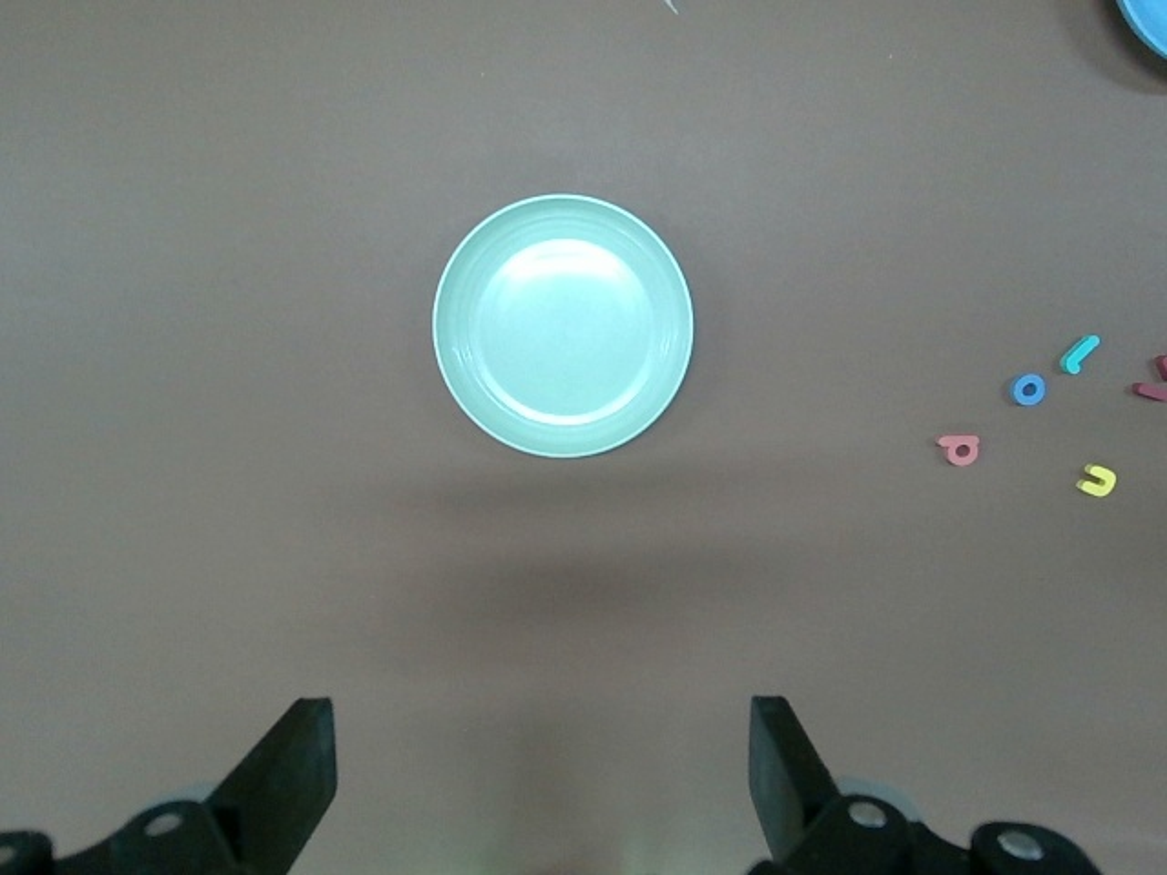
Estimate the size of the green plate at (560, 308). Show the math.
Real span ≈ 19.6 cm
Edge pixels: (563, 195), (563, 456)
Span in pixels = 456 − 195 = 261 px
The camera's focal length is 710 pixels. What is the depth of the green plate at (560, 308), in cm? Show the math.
Depth = focal length × real span / span in pixels = 710 × 19.6 / 261 = 53.3 cm
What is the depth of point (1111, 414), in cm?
56.6
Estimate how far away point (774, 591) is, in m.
0.60
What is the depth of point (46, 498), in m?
0.59
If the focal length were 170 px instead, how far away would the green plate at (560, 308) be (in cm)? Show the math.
Depth = focal length × real span / span in pixels = 170 × 19.6 / 261 = 12.8 cm
